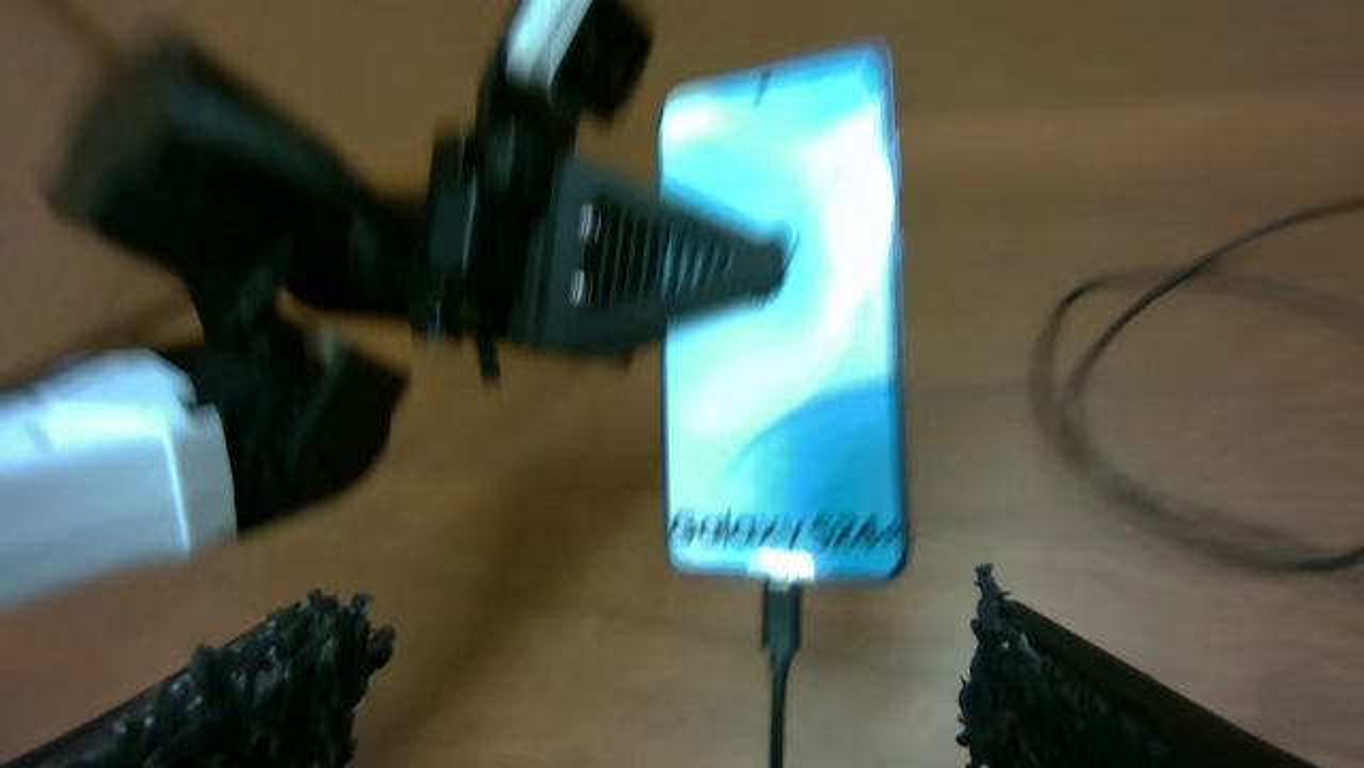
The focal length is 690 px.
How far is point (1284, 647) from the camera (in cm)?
34.3
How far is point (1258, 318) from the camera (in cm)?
42.3
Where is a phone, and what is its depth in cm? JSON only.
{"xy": [778, 146], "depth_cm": 21.7}
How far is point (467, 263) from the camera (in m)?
0.215
